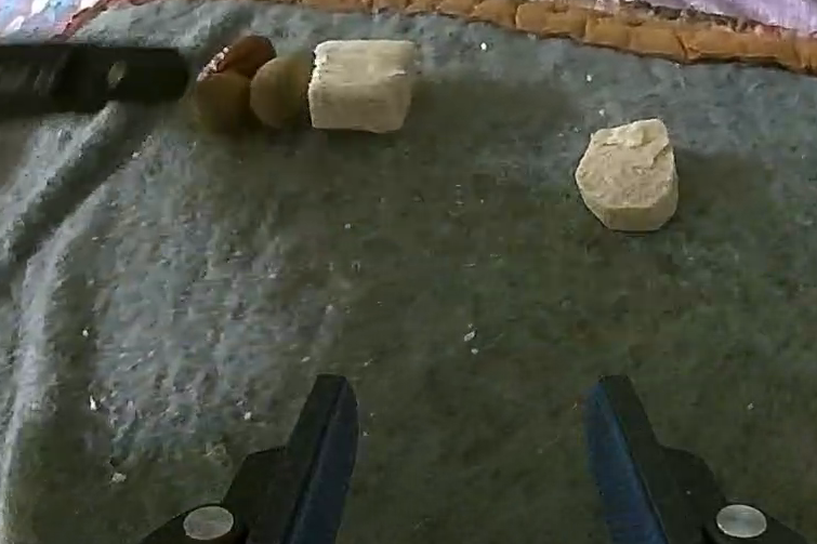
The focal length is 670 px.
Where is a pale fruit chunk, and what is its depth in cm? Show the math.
Location: (627, 177)
Edge pixels: (616, 126), (637, 231)
Size in pixels = √((637 - 616)² + (231 - 126)²) = 107 px
Real size ≈ 2.7 cm
Distance = focal length · real size / size in pixels = 670 · 2.7 / 107 = 16.9 cm
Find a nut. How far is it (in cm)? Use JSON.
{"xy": [284, 80], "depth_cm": 19.5}
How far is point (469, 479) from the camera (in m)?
0.139
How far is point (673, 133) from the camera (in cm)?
17.8
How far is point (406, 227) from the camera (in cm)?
17.9
